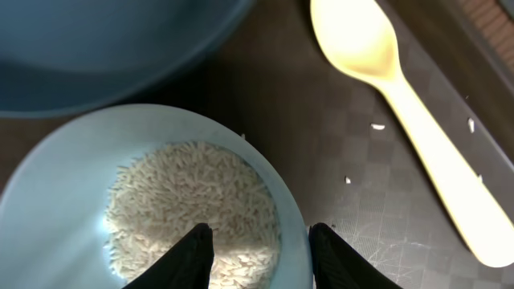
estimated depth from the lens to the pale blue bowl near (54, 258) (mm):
114
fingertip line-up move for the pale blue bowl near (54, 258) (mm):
left: 90 / down: 23
